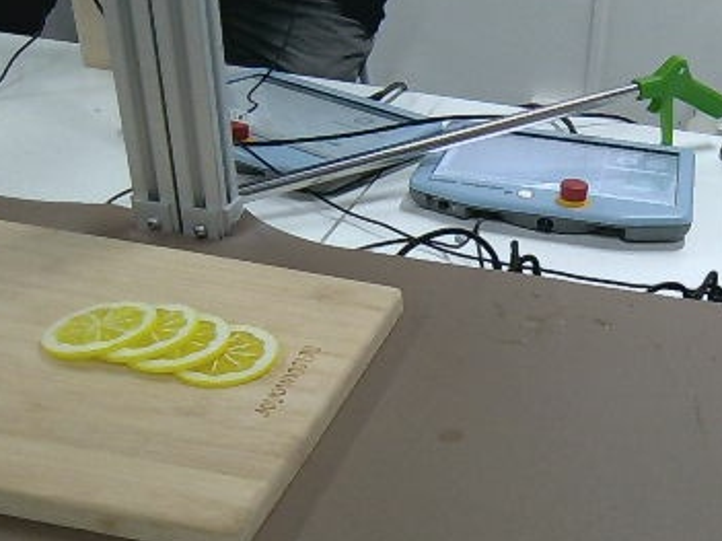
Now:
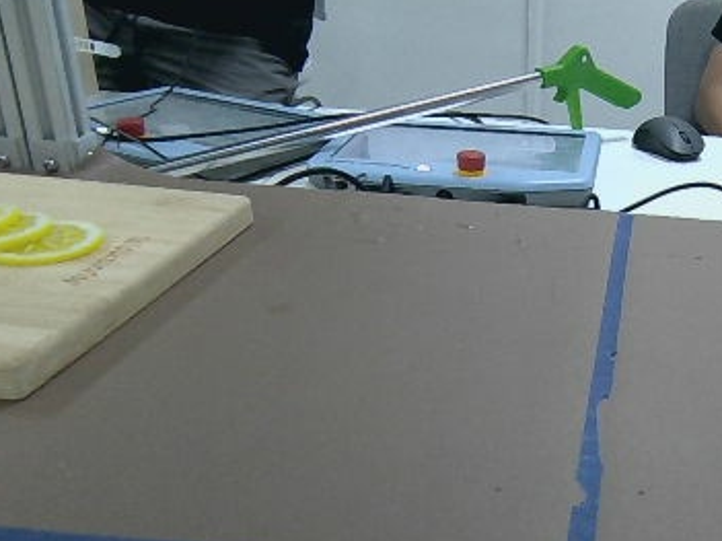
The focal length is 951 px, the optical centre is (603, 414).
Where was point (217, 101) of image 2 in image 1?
[312, 91]
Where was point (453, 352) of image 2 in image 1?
[619, 503]
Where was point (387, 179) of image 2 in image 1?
[491, 205]
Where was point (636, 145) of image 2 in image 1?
out of view
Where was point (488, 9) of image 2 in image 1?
out of view
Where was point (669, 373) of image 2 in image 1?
out of view
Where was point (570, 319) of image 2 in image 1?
out of view
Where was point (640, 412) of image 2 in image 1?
out of view
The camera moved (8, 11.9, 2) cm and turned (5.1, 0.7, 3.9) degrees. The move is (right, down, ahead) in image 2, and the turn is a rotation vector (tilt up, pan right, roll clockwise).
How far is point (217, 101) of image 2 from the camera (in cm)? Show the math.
Same point in image 1: (312, 91)
Lens distortion: small
Corrected for the turn = (312, 91) rotated by (-5.1, -0.7, -3.9) degrees = (289, 202)
Shift in y = 202 - 101 = 101 px
Pixels from centre = 202 - 414 = -212 px
Depth = (focal length · move down - pixels from centre · move ahead) / shift = (951 · 11.9 - (-212) · 2) / 101 = (11316.9 - (-424)) / 101 = 11740.9 / 101 = 116.2 cm
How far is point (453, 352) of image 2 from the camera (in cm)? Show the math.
Same point in image 1: (619, 503)
Lens distortion: small
Corrected for the turn = (619, 503) rotated by (-5.1, -0.7, -3.9) degrees = (617, 588)
Shift in y = 588 - 352 = 236 px
Pixels from centre = 588 - 414 = 174 px
Depth = (focal length · move down - pixels from centre · move ahead) / shift = (951 · 11.9 - 174 · 2) / 236 = (11316.9 - 348) / 236 = 10968.9 / 236 = 46.5 cm
